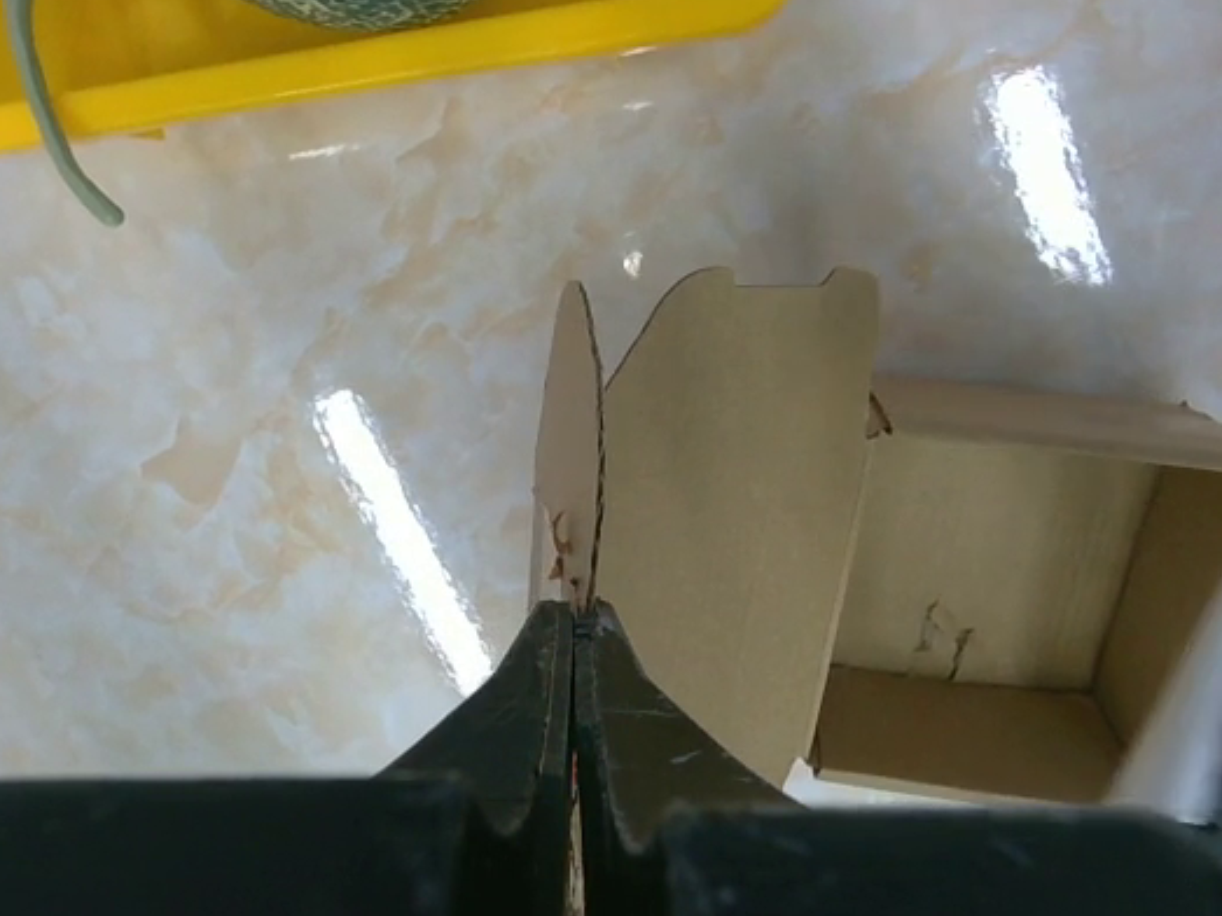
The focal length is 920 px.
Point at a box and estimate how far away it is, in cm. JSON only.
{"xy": [935, 587], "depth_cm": 31.3}
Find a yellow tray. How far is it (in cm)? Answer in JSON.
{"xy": [150, 47], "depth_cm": 29.1}
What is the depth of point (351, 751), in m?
0.37
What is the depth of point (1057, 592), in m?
0.31
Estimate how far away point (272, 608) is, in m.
0.35
